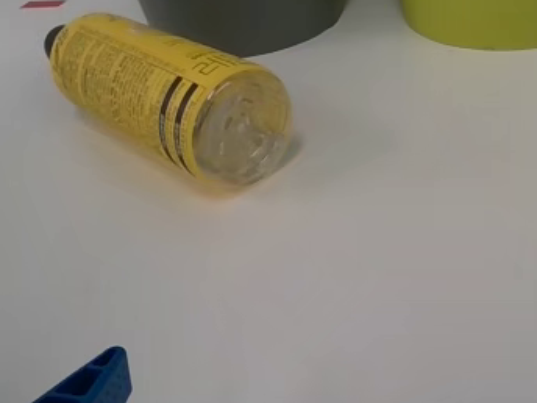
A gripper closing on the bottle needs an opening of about 6.3 cm.
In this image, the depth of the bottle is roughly 29.0 cm.
